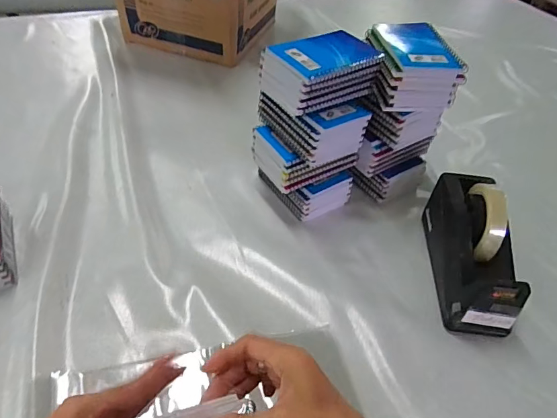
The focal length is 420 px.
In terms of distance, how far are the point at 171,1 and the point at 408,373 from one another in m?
0.850

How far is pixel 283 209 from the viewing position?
63.6 centimetres

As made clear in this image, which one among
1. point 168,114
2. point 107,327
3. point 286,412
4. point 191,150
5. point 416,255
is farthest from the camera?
point 168,114

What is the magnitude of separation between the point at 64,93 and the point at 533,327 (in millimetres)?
909

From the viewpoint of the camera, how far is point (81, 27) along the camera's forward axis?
1.039m

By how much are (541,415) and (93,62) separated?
39.53 inches

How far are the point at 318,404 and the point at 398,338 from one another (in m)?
0.257

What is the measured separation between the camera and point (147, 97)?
0.852 meters

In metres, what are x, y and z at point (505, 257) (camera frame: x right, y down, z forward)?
(0.275, 0.058, 0.503)

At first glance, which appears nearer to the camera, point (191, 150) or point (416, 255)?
point (416, 255)

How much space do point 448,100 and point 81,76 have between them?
74.2 cm

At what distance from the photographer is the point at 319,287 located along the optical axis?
530 mm

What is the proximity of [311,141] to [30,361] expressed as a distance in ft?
1.303

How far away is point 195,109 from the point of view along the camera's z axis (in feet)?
2.791

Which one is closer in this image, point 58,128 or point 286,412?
point 286,412

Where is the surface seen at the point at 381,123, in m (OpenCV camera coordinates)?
(0.142, -0.118, 0.572)

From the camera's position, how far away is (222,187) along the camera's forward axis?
665mm

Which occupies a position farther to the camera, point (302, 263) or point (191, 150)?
point (191, 150)

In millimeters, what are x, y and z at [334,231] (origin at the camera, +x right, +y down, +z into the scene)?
(83, 33, 610)

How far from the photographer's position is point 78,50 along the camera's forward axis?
953 mm

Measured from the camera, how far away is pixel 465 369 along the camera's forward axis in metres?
0.478

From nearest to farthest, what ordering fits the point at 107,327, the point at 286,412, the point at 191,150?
the point at 286,412 < the point at 107,327 < the point at 191,150

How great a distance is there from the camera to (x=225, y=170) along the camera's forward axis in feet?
2.299
